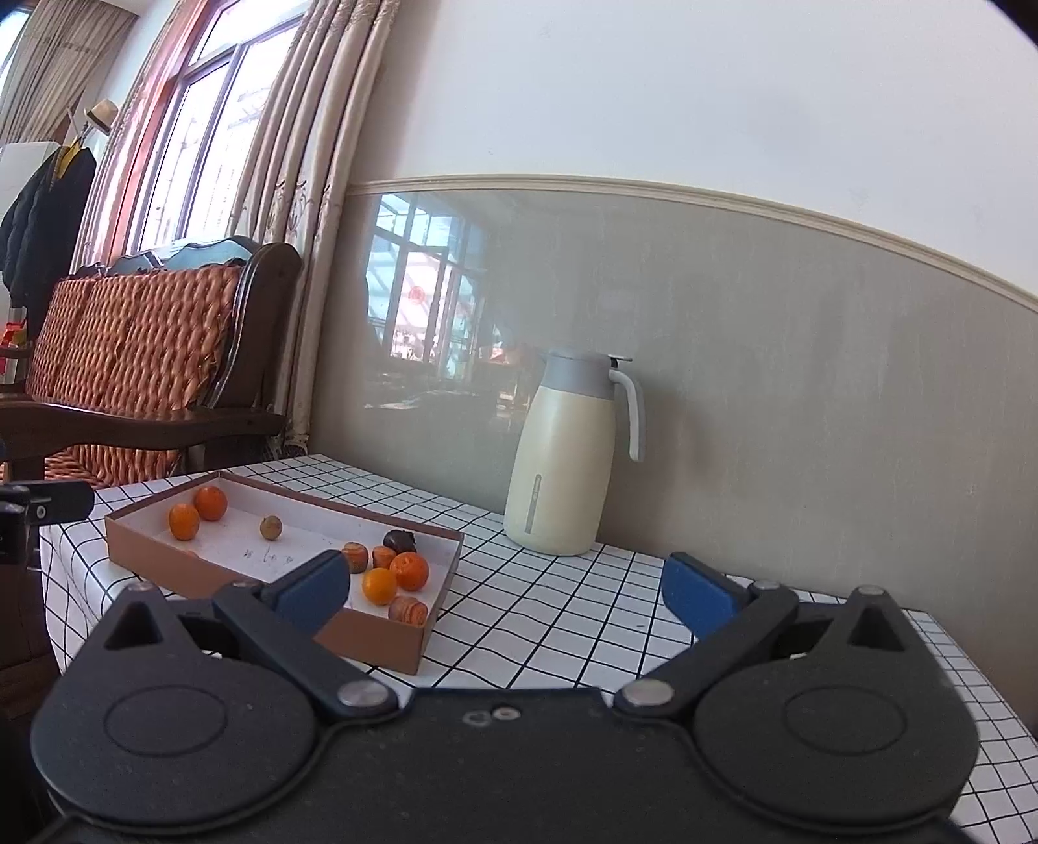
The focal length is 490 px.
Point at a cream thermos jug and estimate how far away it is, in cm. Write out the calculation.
Position in the image: (564, 458)
Edges: (554, 555), (604, 354)
Span in pixels = √((604 - 554)² + (555 - 354)²) = 207 px
True span ≈ 27.2 cm
Depth = focal length · true span / span in pixels = 490 · 27.2 / 207 = 64.4 cm
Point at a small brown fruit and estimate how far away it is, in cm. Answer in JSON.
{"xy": [272, 526], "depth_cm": 49.2}
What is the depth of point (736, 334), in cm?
65.5
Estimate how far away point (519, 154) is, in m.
0.776
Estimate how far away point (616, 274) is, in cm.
71.8
